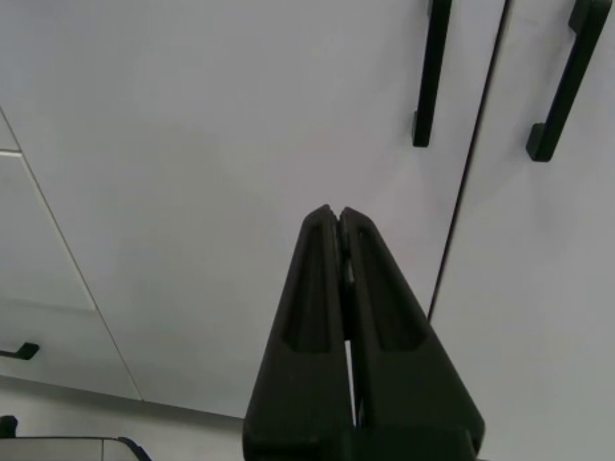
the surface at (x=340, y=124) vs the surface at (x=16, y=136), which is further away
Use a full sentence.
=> Ranking the surface at (x=340, y=124) and the surface at (x=16, y=136) by depth, the farther comes out as the surface at (x=16, y=136).
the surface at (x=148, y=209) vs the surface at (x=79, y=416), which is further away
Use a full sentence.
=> Ranking the surface at (x=148, y=209) and the surface at (x=79, y=416) by depth, the farther comes out as the surface at (x=79, y=416).
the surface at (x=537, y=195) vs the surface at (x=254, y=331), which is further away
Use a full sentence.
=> Ranking the surface at (x=537, y=195) and the surface at (x=254, y=331) by depth, the farther comes out as the surface at (x=254, y=331).
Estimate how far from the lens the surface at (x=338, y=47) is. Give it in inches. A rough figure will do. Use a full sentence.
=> From the lens, the surface at (x=338, y=47) is about 11 inches away.
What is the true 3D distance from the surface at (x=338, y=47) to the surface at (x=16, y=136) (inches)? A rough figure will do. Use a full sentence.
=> A straight line from the surface at (x=338, y=47) to the surface at (x=16, y=136) would be 11 inches long.
